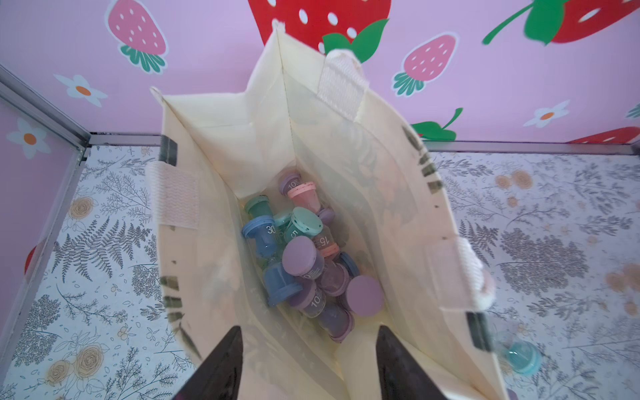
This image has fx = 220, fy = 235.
Input: distance camera the canvas bag seen at (222, 145)
Output: The canvas bag seen at (222, 145) sits about 20.6 centimetres away.
Input: Camera distance of pixel (298, 224)?
Output: Its depth is about 28.1 centimetres.
Input: Between pixel (208, 372) and pixel (192, 156), which is nearer the lens?
Output: Pixel (208, 372) is closer to the camera.
Input: What is the depth value of pixel (67, 266)?
Output: Its depth is about 36.2 centimetres.
Input: Which one is farther, camera-wise: pixel (539, 345) or pixel (530, 111)?
Output: Probably pixel (530, 111).
